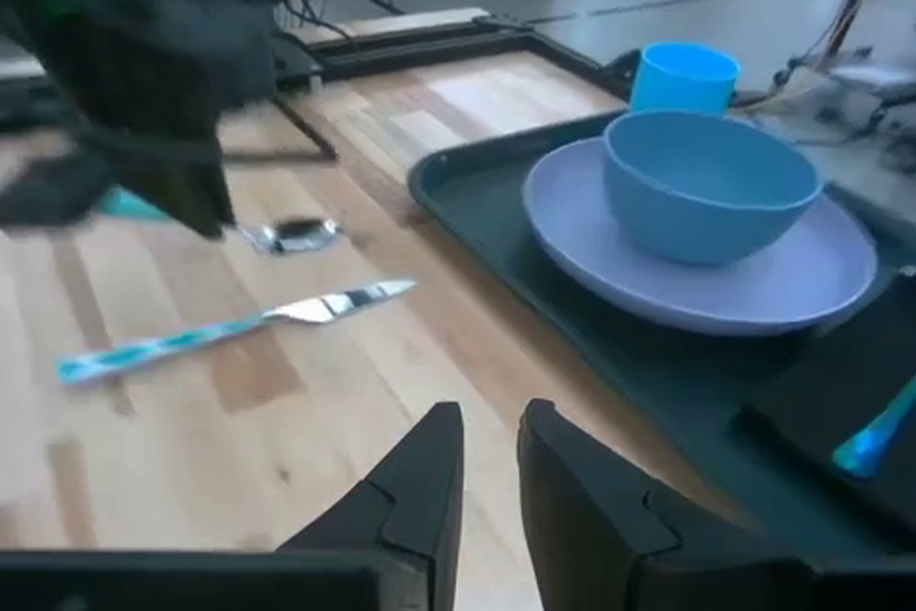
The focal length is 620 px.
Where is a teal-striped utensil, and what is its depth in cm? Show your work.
Location: (319, 311)
Edges: (58, 374), (408, 288)
Span in the image = sqrt((408 - 58)^2 + (374 - 288)^2) = 360 px
Actual span: about 21.9 cm
Depth = focal length * actual span / span in the image = 620 * 21.9 / 360 = 37.7 cm
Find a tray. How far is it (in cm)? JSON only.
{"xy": [685, 374], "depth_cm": 38.8}
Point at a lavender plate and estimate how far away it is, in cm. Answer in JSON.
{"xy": [765, 295], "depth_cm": 43.0}
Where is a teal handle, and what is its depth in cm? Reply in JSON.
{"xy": [89, 368], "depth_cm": 35.0}
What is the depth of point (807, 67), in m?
3.225
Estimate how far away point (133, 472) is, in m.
0.313
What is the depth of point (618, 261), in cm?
45.5
